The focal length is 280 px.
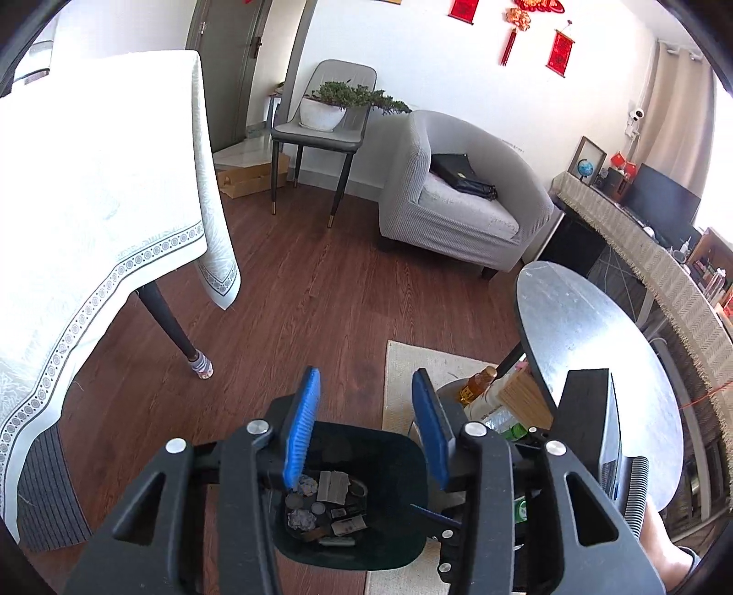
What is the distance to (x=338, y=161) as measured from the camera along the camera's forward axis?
5.054 feet

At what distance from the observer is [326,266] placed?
43.89 inches

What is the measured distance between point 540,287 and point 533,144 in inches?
60.20

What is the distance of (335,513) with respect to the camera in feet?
1.498

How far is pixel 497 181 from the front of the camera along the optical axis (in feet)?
3.995

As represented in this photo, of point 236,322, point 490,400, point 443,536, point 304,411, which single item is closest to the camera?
point 304,411

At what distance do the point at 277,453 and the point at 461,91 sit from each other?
173.6cm

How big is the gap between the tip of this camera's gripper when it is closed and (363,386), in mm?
671

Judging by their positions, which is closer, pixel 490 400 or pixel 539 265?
pixel 539 265

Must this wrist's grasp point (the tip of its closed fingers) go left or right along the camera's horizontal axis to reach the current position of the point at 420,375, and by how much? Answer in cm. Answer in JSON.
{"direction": "right", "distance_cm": 2.3}

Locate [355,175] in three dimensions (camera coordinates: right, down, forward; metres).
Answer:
(-0.054, -0.776, 1.586)

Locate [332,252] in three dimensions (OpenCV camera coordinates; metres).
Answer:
(-0.134, -0.219, 1.193)

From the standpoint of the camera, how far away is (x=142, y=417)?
0.507 metres

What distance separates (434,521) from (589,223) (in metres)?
1.616

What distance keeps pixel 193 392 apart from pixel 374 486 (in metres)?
0.507

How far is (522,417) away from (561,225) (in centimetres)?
147.7

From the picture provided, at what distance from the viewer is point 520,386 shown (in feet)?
1.223

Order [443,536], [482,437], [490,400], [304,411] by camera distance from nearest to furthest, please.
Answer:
[482,437] < [304,411] < [443,536] < [490,400]

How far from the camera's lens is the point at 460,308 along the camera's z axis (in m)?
1.136

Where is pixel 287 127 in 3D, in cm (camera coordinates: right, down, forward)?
(-35.3, -80.9, 108.1)

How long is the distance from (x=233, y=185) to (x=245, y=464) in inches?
61.21

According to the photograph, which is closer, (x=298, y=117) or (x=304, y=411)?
(x=304, y=411)

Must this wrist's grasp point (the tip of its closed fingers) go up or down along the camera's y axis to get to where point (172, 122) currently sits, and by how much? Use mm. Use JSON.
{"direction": "up", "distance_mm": 241}

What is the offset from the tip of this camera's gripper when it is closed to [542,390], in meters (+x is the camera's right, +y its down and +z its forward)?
(0.175, 0.051, 0.097)

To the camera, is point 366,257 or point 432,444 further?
point 366,257

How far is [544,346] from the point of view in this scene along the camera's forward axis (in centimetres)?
26.5

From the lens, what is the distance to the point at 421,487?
1.172 ft
